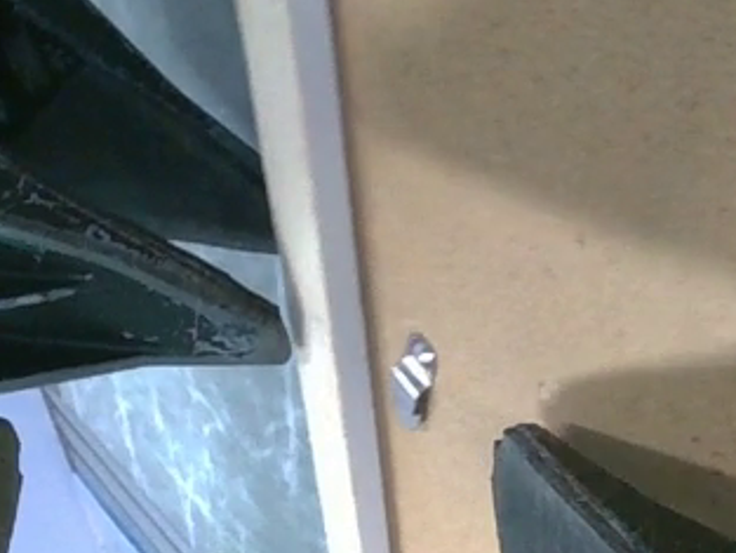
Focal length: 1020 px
The estimated depth of point column 109, row 142 from the camera is 19.6 cm.
Seen from the camera, point column 469, row 88 lies at a depth of 14.0 cm.
The 3D distance between point column 511, row 389 and point column 339, row 332 comes to 3.9 cm.
The estimated depth of point column 577, row 488 from the camera is 11.1 cm.
